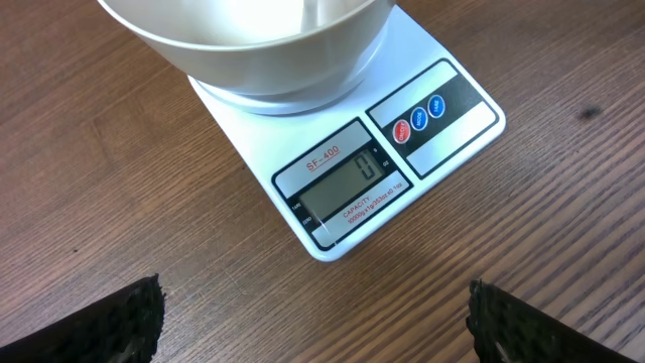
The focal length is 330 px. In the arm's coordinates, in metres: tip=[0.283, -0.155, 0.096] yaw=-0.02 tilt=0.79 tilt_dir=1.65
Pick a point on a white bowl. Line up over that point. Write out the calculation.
White bowl: pixel (278, 66)
Going straight down, the gripper lands at: (338, 296)
Offset right in the image ≈ -0.022 m
Offset up in the image ≈ 0.096 m
Image right, in the arm's axes = (cos(yaw), sin(yaw)) = (cos(-0.02), sin(-0.02)) = (1.000, -0.020)
Image up, in the arm's axes = (-sin(yaw), cos(yaw)) = (0.020, 1.000)
Move = offset right * image right + offset up * image up = -0.022 * (1.000, -0.020) + 0.096 * (0.020, 1.000) = (-0.020, 0.096) m
New position = tip + move = (0.283, -0.155) + (-0.020, 0.096) = (0.263, -0.059) m
Distance to move = sqrt((-0.020)^2 + 0.096^2) = 0.098 m
Lined up before moving (within 0.02 m)? 0.098 >= 0.02, so no
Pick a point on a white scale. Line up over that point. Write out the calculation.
White scale: pixel (346, 159)
Going straight down, the gripper lands at: (338, 296)
Offset right in the image ≈ 0.006 m
Offset up in the image ≈ 0.079 m
Image right, in the arm's axes = (cos(yaw), sin(yaw)) = (cos(-0.02), sin(-0.02)) = (1.000, -0.020)
Image up, in the arm's axes = (-sin(yaw), cos(yaw)) = (0.020, 1.000)
Move = offset right * image right + offset up * image up = 0.006 * (1.000, -0.020) + 0.079 * (0.020, 1.000) = (0.008, 0.079) m
New position = tip + move = (0.283, -0.155) + (0.008, 0.079) = (0.291, -0.076) m
Distance to move = sqrt(0.008^2 + 0.079^2) = 0.079 m
Lined up before moving (within 0.02 m)? 0.079 >= 0.02, so no
